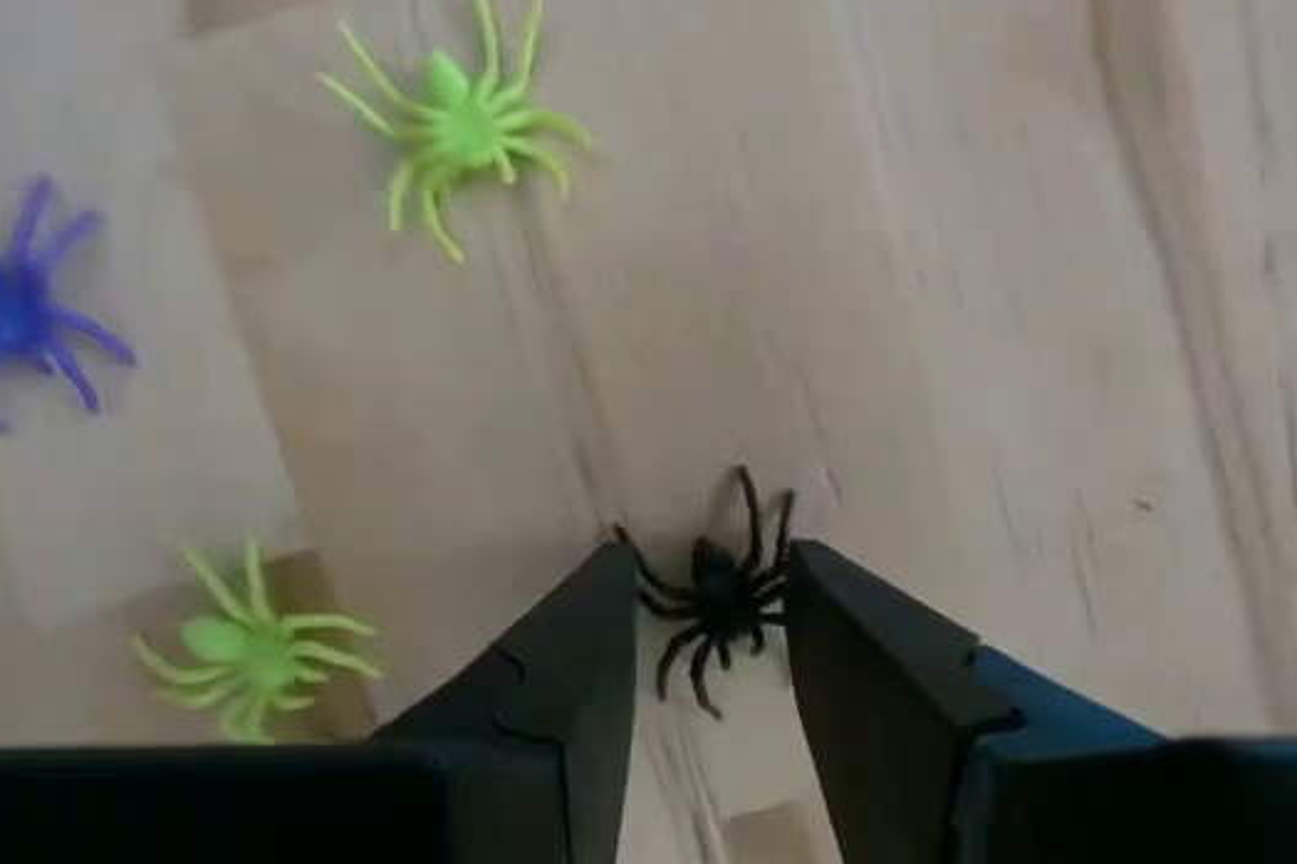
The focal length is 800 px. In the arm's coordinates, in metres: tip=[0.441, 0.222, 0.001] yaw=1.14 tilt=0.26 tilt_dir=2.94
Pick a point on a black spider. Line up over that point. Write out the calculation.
Black spider: pixel (711, 595)
Going straight down, the gripper lands at: (726, 567)
Offset right in the image ≈ -0.001 m
Offset up in the image ≈ -0.004 m
Image right, in the arm's axes = (cos(yaw), sin(yaw)) = (cos(1.14), sin(1.14)) = (0.418, 0.909)
Image up, in the arm's axes = (-sin(yaw), cos(yaw)) = (-0.909, 0.418)
Move = offset right × image right + offset up × image up = -0.001 × (0.418, 0.909) + (-0.004) × (-0.909, 0.418) = (0.003, -0.003) m
Target = tip + move = (0.441, 0.222) + (0.003, -0.003) = (0.444, 0.219) m
Distance to move = √(0.003² + (-0.003)²) = 0.004 m
Lined up before moving (within 0.02 m)? 0.004 < 0.02, so yes
